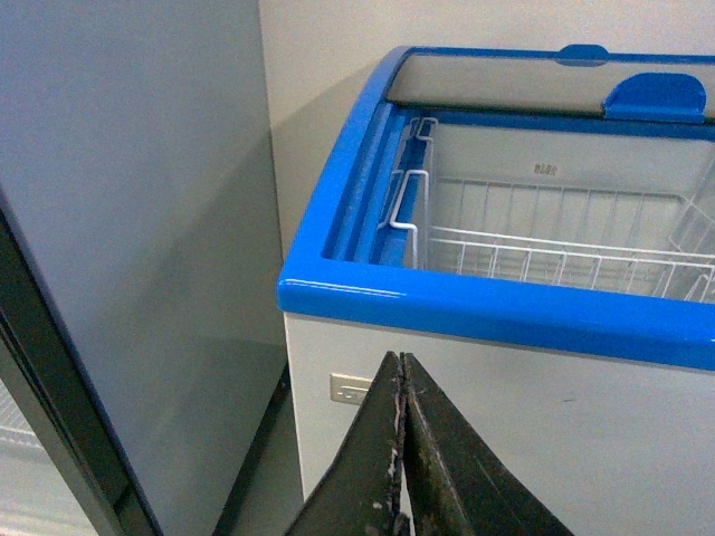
**hey which is further back, the surface at (345, 398) or the surface at (408, 86)**
surface at (408, 86)

**Looking at this photo, what's the depth of the surface at (378, 324)? [cm] Digits only.**
24.9

**Work out how far the surface at (589, 385) is from the camera's viewpoint. [cm] Digits only.**
24.5

**Work out whether the surface at (334, 394) or the surface at (616, 112) is the more distant one.**
surface at (616, 112)

**How much distance separates the camera from the surface at (441, 139)? [cm] Digits only.**
69.1

**Now find how far the surface at (378, 324) is from the surface at (334, 394). [cm] Digits only.**
7.1

**Find the real distance, not the image one, between the surface at (441, 139) and the surface at (345, 398). [cm] Digits only.**
51.4

